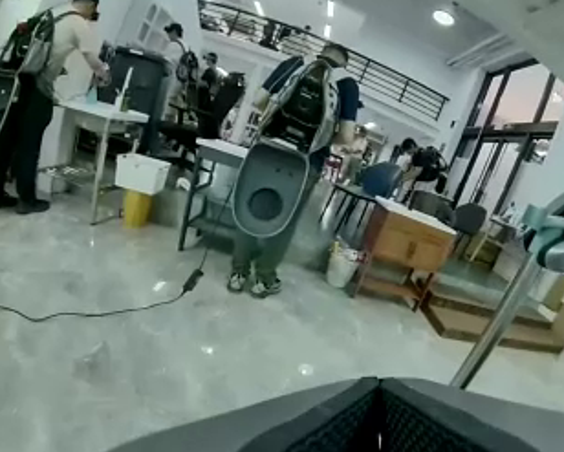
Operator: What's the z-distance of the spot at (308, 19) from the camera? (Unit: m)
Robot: 6.63 m from the camera.
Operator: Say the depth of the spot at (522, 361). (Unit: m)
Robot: Roughly 1.51 m.
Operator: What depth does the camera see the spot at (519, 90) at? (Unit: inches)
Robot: Close to 162 in.
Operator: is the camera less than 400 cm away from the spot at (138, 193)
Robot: Yes
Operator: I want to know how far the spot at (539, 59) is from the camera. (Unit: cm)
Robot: I'd estimate 164 cm.
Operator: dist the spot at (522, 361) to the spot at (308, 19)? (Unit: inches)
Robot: Around 336 in.
